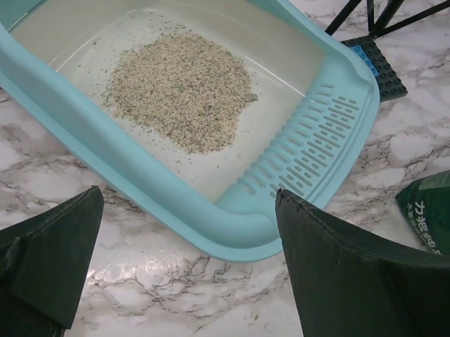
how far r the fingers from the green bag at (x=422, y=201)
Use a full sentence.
Measured at the fingertips, my distance to the green bag is 36.2 cm.
